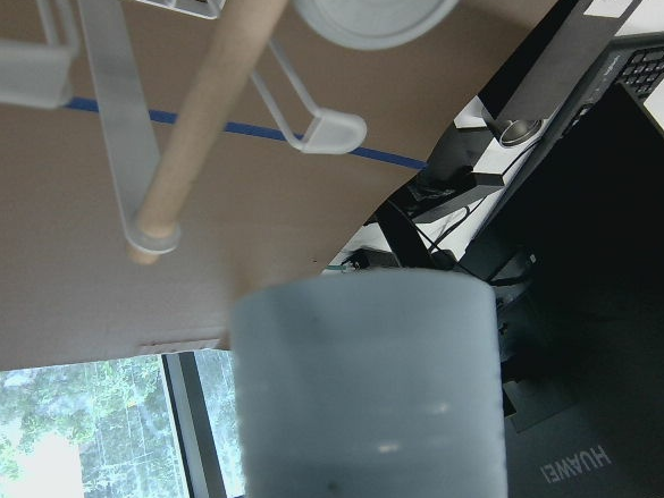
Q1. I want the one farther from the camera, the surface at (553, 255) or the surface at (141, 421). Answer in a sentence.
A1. Checking the surface at (553, 255) against the surface at (141, 421), the farther from the camera turns out to be the surface at (141, 421).

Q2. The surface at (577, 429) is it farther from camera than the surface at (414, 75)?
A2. Yes

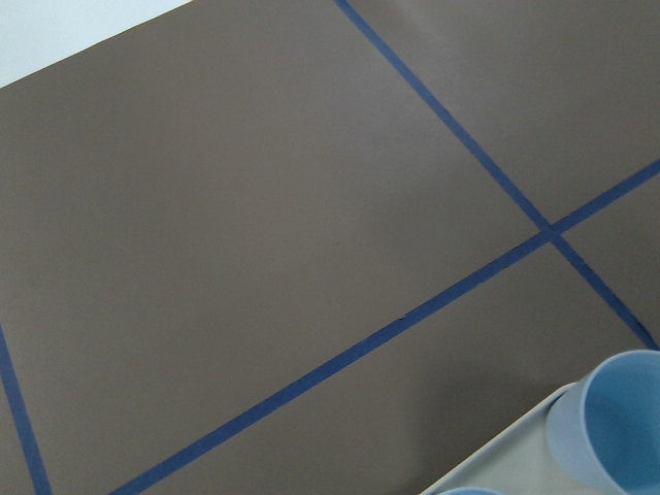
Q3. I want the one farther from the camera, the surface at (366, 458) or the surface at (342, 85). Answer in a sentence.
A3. Checking the surface at (366, 458) against the surface at (342, 85), the farther from the camera turns out to be the surface at (342, 85).

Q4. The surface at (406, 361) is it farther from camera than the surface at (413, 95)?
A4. No

